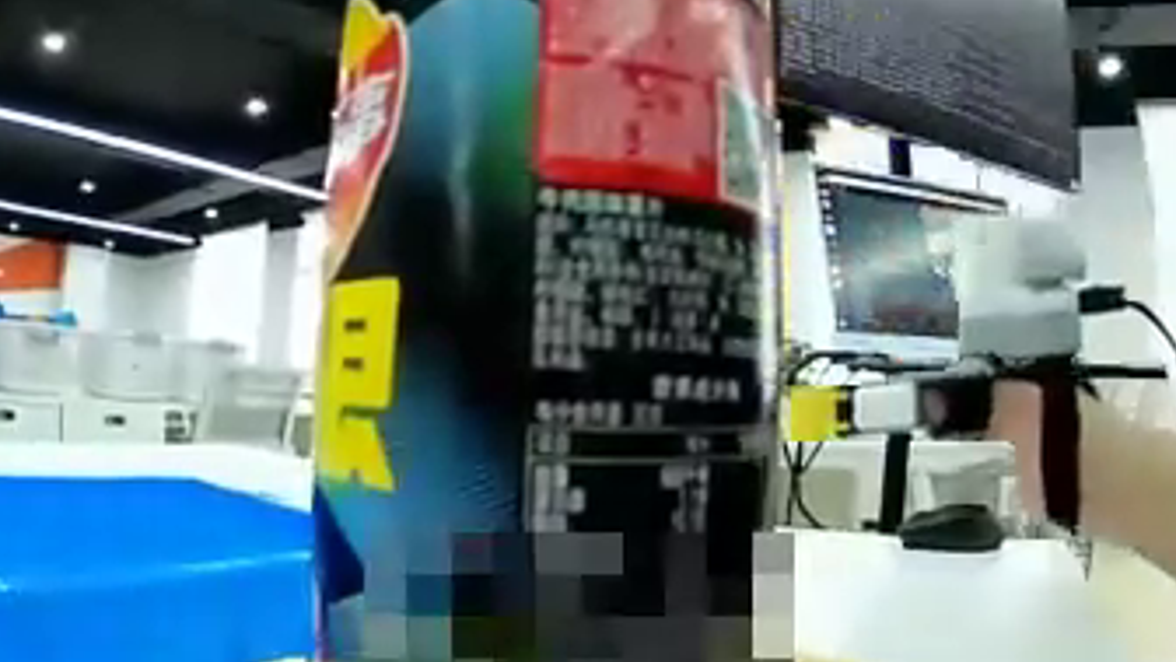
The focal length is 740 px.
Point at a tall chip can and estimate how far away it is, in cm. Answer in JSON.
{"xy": [547, 355], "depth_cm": 7.4}
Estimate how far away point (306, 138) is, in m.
5.295
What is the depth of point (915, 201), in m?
0.879
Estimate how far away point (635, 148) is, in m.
0.078
